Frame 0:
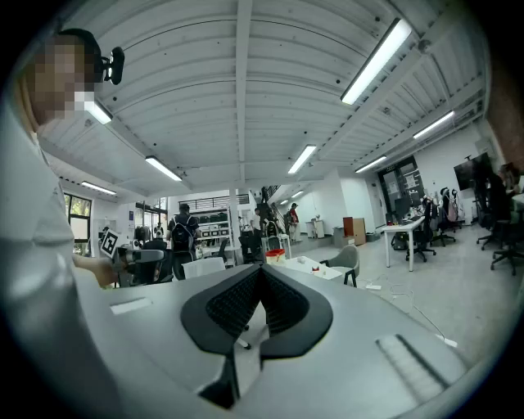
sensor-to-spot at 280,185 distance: 5.02 meters
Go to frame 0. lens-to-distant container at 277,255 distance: 1.06 meters
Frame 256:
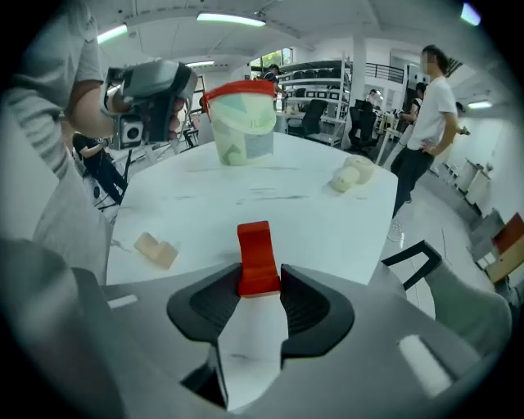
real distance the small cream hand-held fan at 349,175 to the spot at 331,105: 3.09 meters
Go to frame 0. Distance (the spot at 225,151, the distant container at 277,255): 2.47 meters
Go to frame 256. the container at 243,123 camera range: 0.26 meters
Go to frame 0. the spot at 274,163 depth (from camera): 3.55 meters
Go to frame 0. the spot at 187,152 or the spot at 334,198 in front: the spot at 187,152
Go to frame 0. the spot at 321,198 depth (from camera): 5.01 meters
